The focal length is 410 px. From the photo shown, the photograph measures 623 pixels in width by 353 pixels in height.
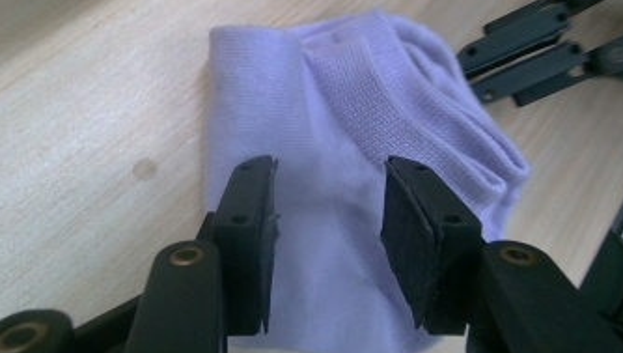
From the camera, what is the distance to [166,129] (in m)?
0.116

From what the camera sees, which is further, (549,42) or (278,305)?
(549,42)

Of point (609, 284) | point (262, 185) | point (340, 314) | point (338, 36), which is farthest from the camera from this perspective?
point (609, 284)

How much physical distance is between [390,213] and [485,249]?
0.025 meters

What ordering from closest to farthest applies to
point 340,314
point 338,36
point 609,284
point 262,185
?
point 262,185, point 340,314, point 338,36, point 609,284

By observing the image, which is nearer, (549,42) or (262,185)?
(262,185)

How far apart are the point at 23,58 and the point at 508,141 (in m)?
0.132

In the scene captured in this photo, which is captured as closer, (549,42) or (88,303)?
(88,303)

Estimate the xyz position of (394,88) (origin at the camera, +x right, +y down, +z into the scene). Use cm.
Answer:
(2.4, -2.6, 11.8)

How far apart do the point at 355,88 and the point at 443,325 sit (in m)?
0.063

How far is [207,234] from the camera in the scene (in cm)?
7.9

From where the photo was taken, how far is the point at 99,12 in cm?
11.2

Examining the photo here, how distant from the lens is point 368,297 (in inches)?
4.13

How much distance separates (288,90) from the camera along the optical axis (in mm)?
97

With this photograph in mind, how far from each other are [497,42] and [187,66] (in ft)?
0.324

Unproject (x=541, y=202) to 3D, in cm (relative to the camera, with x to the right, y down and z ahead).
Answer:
(9.5, 1.1, 17.3)

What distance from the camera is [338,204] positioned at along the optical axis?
4.07 inches

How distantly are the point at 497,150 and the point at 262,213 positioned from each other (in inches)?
2.68

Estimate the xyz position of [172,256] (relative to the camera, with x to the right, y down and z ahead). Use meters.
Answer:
(-0.023, 0.013, 0.066)

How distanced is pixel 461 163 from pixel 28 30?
11.9 centimetres

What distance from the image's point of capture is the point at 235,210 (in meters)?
0.074

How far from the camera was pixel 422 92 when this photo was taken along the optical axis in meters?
0.120

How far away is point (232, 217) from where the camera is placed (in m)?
0.072
